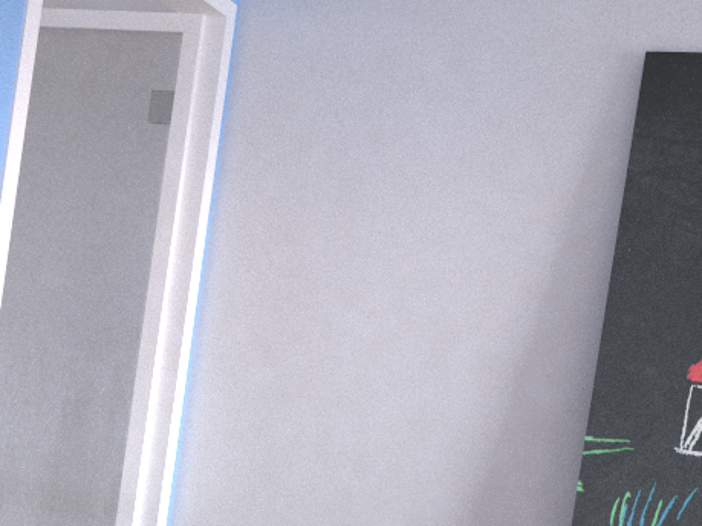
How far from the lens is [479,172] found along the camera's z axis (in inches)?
157

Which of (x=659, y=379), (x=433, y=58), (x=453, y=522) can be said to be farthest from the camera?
(x=433, y=58)

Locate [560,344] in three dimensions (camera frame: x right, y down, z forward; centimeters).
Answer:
(59, 23, 381)

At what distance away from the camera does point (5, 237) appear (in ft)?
10.8

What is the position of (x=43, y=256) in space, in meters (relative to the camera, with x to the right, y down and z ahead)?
(-0.98, -0.02, 4.32)

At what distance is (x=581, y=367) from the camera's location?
3774 millimetres

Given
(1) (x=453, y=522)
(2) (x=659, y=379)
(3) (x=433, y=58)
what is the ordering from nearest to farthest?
(2) (x=659, y=379), (1) (x=453, y=522), (3) (x=433, y=58)

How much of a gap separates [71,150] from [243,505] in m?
1.26

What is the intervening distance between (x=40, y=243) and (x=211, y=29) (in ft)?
2.83

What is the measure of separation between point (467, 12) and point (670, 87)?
0.66 meters

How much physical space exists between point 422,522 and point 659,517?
2.35ft

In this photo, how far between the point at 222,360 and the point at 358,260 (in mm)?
533

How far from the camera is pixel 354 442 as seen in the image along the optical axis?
398 cm

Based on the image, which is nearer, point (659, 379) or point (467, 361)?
point (659, 379)

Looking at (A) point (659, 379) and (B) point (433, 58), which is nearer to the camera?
(A) point (659, 379)

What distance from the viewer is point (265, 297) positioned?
4.17 meters

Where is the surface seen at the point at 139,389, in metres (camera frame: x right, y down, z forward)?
(-0.65, 0.39, 4.14)

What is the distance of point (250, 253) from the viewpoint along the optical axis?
4211 millimetres

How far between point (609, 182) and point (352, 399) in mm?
967

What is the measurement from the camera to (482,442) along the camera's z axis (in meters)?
3.84

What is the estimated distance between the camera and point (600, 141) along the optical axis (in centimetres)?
386

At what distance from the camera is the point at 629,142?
3.83 metres
